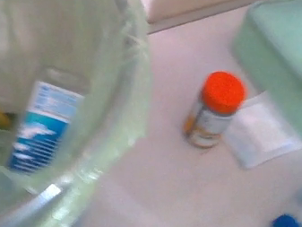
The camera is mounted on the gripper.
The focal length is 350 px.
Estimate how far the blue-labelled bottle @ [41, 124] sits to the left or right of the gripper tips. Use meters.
Left by 0.073 m.
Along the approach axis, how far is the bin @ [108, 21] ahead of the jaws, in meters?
0.159 m.
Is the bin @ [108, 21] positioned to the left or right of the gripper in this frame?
Left.
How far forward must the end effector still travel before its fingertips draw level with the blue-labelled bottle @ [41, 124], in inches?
6.7 in.
